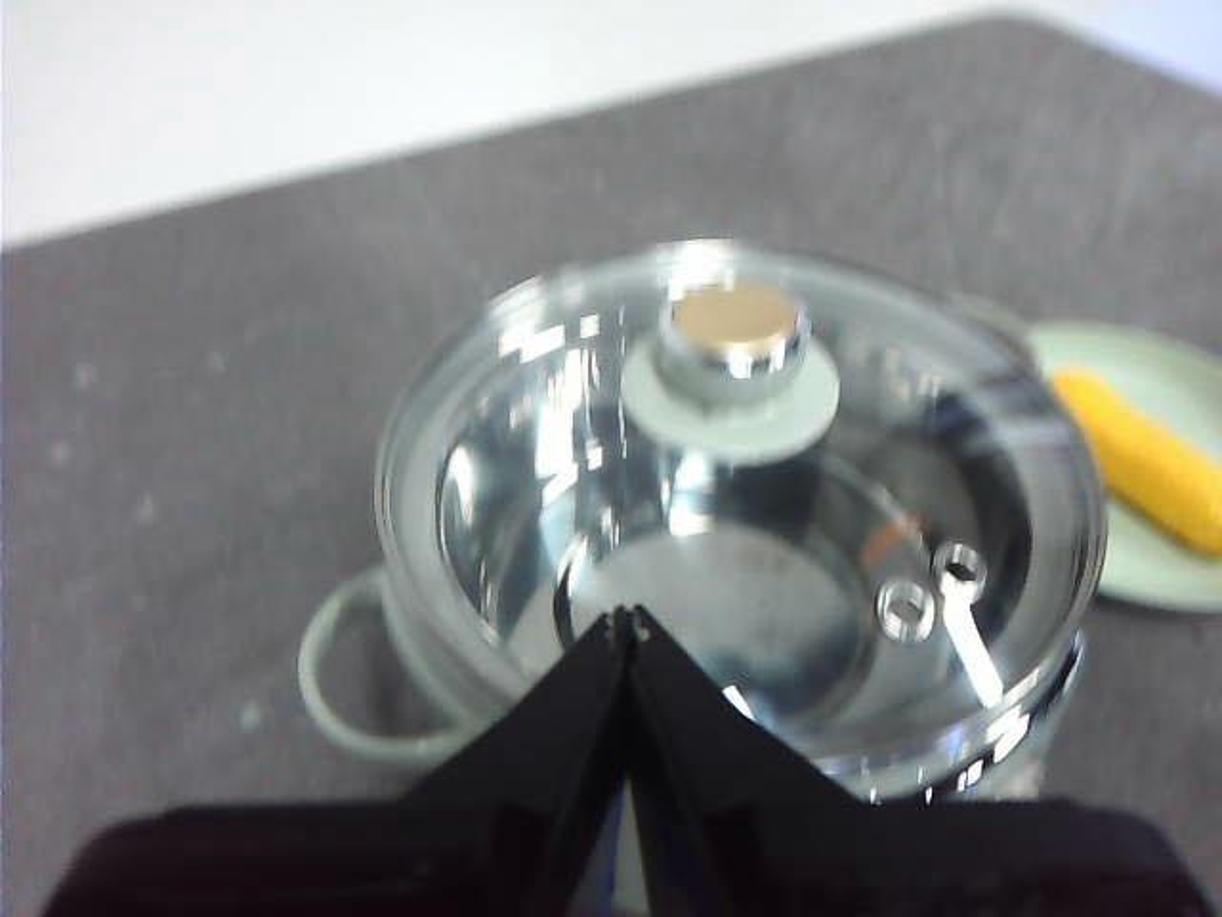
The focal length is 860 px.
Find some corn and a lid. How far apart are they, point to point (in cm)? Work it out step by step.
Corn: pixel (1156, 472), depth ≈ 44.2 cm
Lid: pixel (739, 440), depth ≈ 26.0 cm
Difference in the image plane ≈ 23.5 cm
Depth difference = 44.2 − 26.0 = 18.2 cm
Distance = √(difference in the image plane² + depth difference²) = √(23.5² + 18.2²) = 29.7 cm
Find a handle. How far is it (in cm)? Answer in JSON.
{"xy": [358, 597], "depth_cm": 28.4}
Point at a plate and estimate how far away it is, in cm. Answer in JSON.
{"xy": [1169, 377], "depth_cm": 50.3}
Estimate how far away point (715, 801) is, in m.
0.08
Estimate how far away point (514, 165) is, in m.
0.71
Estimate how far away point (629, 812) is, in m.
0.17
